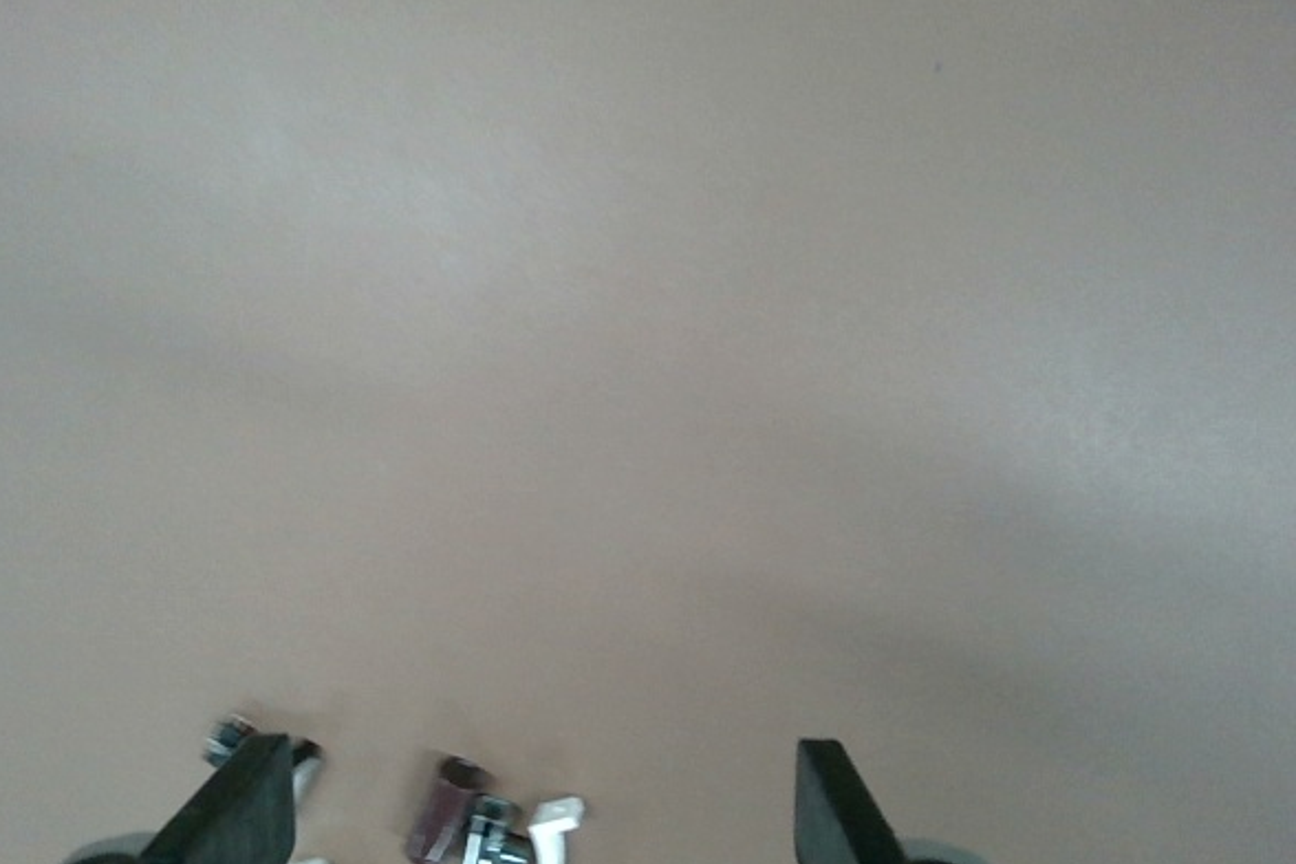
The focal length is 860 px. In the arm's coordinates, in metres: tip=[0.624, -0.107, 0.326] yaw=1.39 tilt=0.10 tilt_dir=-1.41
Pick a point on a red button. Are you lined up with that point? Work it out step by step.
Red button: at (439, 810)
Going straight down, the gripper lands at: (633, 502)
Gap right in the image ~ -0.116 m
Gap up in the image ~ -0.183 m
Image right, in the arm's axes = (cos(yaw), sin(yaw)) = (cos(1.39), sin(1.39)) = (0.180, 0.984)
Image up, in the arm's axes = (-sin(yaw), cos(yaw)) = (-0.984, 0.180)
Move = gap right * image right + gap up * image up = -0.116 * (0.180, 0.984) + (-0.183) * (-0.984, 0.180) = (0.159, -0.147) m
Goal = tip + move = (0.624, -0.107) + (0.159, -0.147) = (0.783, -0.254) m
Distance to move = sqrt(0.159**2 + (-0.147)**2) = 0.217 m
Lined up (within 0.02 m)? 0.217 >= 0.02, so no
